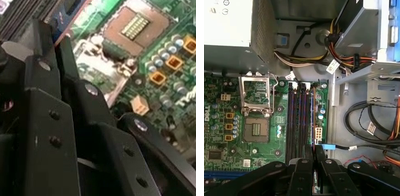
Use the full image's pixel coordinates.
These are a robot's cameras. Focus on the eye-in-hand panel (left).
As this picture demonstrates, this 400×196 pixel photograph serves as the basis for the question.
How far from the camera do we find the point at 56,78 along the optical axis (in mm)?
122

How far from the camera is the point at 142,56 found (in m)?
0.296

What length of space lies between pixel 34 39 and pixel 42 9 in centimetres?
12.0

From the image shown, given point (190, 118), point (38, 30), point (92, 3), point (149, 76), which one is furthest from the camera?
point (190, 118)

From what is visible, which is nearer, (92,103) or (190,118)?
(92,103)

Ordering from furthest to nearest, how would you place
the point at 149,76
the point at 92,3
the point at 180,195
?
the point at 149,76, the point at 92,3, the point at 180,195

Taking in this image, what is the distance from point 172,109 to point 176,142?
0.032 m

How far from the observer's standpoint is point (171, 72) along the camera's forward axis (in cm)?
30.8

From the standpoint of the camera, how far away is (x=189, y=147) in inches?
13.56

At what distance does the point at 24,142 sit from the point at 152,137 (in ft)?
0.174

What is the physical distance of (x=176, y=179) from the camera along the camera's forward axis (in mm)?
109

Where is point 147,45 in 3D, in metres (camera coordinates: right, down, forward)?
(0.037, -0.041, 0.287)

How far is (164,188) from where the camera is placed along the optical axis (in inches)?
4.39

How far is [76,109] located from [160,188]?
34 millimetres

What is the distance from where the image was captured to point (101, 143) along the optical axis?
0.098m

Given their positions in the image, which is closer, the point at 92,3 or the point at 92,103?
the point at 92,103

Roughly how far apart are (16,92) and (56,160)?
0.134ft

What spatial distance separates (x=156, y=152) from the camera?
115 mm

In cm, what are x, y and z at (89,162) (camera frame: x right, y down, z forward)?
(-0.2, 1.6, 9.7)

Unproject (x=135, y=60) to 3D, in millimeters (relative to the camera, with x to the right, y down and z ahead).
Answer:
(29, -30, 296)

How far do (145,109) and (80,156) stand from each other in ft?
0.709

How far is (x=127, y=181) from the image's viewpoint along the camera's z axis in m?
0.084
